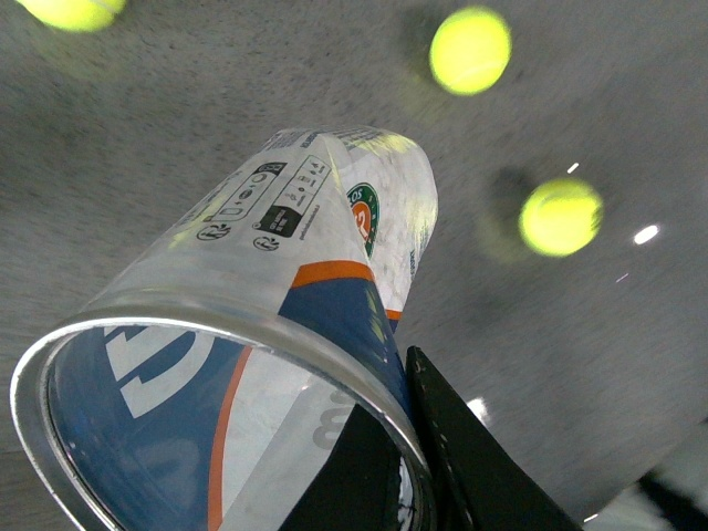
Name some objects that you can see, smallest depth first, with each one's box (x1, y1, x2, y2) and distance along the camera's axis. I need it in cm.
1. yellow tennis ball: [429, 7, 512, 95], 35.1 cm
2. yellow tennis ball: [519, 178, 603, 257], 37.1 cm

